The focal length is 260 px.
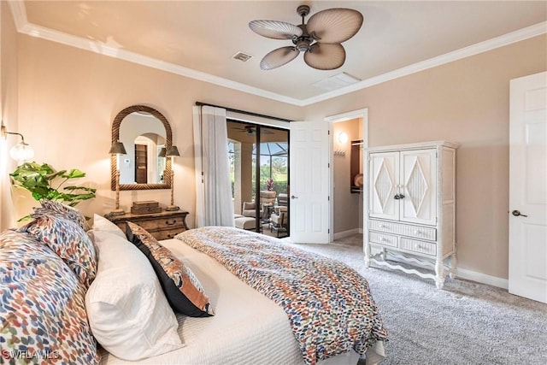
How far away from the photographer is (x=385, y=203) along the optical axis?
352 centimetres

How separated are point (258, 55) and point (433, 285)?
11.6ft

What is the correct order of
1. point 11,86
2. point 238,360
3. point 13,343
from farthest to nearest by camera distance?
1. point 11,86
2. point 238,360
3. point 13,343

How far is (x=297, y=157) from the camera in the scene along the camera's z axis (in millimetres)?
5062

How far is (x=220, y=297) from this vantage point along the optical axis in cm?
140

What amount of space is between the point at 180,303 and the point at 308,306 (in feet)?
1.93

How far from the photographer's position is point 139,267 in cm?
113

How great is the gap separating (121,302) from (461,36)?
3.92 metres

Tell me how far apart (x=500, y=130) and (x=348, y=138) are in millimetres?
2974

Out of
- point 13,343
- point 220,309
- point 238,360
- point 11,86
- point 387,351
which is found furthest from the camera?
point 11,86

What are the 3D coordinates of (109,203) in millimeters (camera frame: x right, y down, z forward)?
(-2027, 265, 3275)

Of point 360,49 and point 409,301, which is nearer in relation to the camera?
point 409,301

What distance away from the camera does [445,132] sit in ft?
11.4

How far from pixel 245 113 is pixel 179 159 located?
4.63 feet

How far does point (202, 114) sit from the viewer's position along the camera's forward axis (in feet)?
12.9

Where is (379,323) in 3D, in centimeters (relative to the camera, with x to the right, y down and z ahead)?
(58, 76, 143)

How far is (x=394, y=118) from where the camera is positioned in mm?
4008

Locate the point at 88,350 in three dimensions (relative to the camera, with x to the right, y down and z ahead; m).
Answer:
(-0.60, 0.54, 0.85)

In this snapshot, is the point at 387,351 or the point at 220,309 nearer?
the point at 220,309

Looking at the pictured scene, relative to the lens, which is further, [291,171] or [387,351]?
[291,171]

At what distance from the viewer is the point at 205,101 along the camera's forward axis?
13.4ft

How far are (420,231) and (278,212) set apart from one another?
2.75 meters

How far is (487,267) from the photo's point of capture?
10.3 feet
